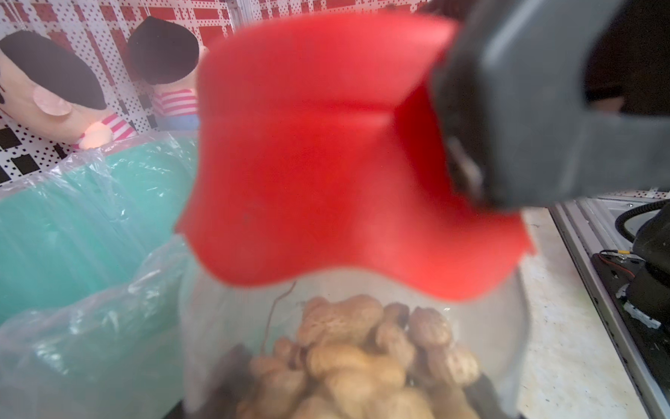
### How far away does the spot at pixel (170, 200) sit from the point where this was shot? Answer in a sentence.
It's about 300 millimetres away.

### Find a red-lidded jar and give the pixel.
(219, 326)

